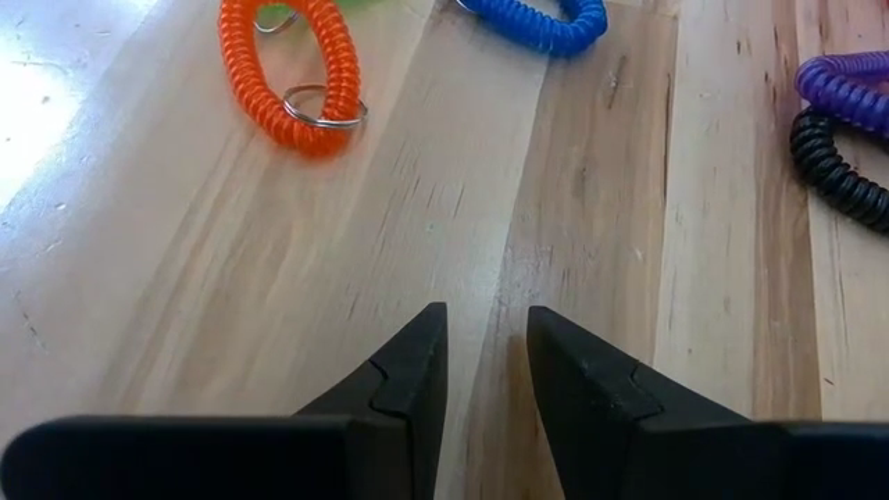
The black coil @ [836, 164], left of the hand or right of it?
I'm going with right.
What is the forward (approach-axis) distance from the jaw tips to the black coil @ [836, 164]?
Approximately 3.9 cm.
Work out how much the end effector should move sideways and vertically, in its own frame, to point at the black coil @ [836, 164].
You'd move 10.7 cm to the right and 3.5 cm up.
